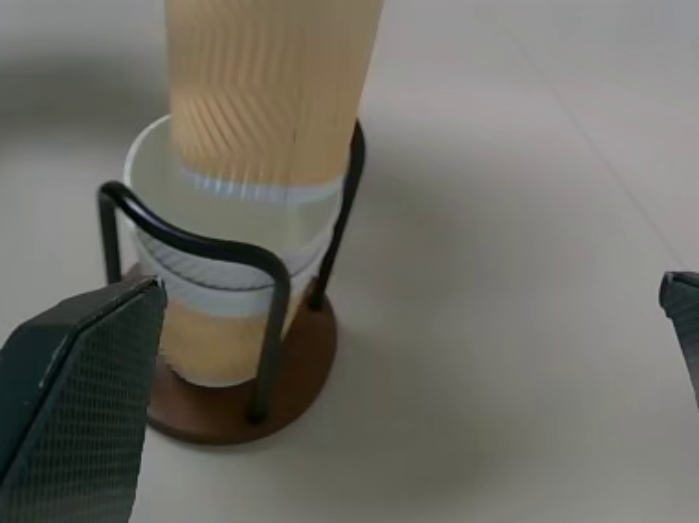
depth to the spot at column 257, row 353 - 272 millimeters.
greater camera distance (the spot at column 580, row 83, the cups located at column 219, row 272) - The spot at column 580, row 83.
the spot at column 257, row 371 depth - 273 millimeters.
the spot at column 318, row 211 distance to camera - 231 millimeters.
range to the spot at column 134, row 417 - 91 millimeters.
